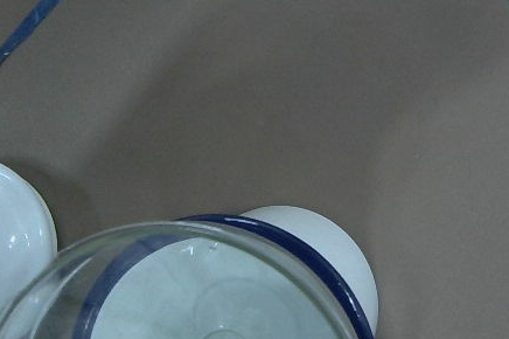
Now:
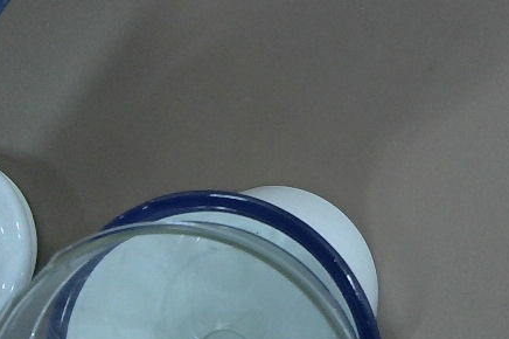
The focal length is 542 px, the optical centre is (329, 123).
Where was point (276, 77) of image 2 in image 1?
[288, 103]
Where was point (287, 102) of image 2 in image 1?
[299, 127]
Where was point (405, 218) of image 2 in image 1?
[406, 241]
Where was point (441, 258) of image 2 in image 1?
[439, 281]
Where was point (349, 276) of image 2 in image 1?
[352, 298]
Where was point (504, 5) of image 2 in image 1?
[506, 44]
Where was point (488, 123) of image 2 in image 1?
[487, 155]
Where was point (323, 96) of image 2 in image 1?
[333, 123]
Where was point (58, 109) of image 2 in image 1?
[83, 125]
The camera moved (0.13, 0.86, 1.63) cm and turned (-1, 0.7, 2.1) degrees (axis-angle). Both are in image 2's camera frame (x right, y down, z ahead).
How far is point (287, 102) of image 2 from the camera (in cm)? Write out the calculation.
Same point in image 1: (299, 127)
Lens distortion: small
Without the rotation = (299, 127) rotated by (1, -0.7, -2.1) degrees = (292, 119)
Parallax in y = 119 - 102 = 17 px
Pixels from centre = 119 - 123 = -4 px
Depth = (focal length · move down - pixels from centre · move ahead) / parallax = (542 · 0.86 - (-4) · 1.63) / 17 = (466.12 - (-6.52)) / 17 = 472.64 / 17 = 27.8 cm
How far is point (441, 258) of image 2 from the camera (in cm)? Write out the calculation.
Same point in image 1: (439, 281)
Lens distortion: small
Without the rotation = (439, 281) rotated by (1, -0.7, -2.1) degrees = (437, 266)
Parallax in y = 266 - 258 = 8 px, too small to triangulate
Estimated depth ≈ 25.9 cm
